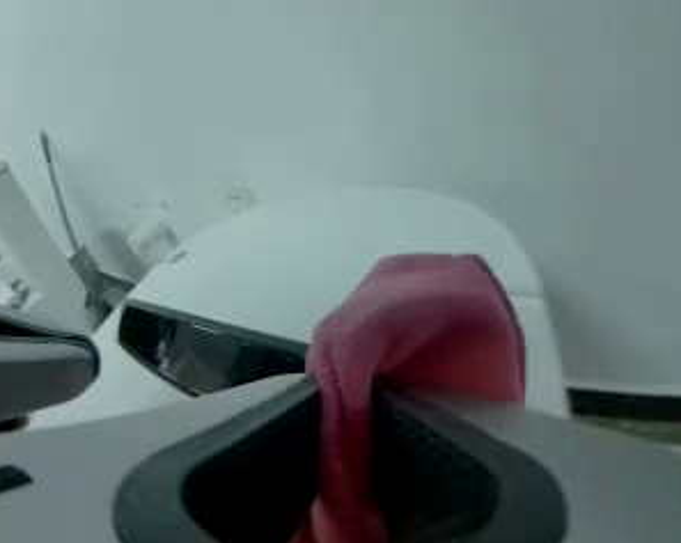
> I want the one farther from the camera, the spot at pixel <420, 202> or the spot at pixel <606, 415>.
The more distant is the spot at pixel <606, 415>.
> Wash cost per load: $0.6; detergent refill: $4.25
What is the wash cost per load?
$0.6
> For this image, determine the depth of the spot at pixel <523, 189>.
The camera is 35.3 cm from the spot at pixel <523, 189>.
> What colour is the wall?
Pale grey-white
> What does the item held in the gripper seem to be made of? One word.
Fabric
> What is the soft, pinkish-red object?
A cloth
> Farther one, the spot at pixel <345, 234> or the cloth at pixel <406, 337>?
The spot at pixel <345, 234> is farther.
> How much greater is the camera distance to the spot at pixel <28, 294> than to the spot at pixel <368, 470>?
64.1 cm.
